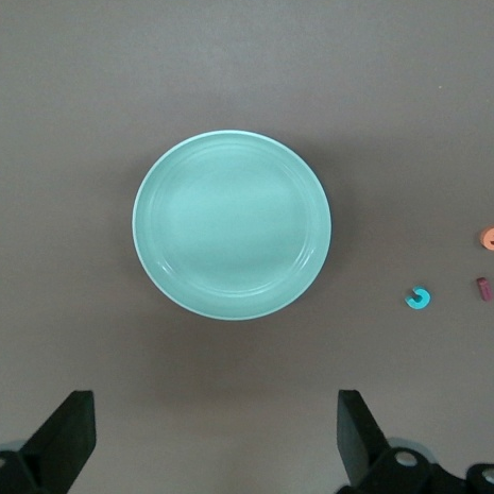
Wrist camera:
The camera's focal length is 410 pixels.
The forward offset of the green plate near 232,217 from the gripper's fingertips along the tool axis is 10.6 in.
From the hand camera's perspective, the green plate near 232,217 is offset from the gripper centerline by 2.6 in up.
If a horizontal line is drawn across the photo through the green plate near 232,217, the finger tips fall below it.
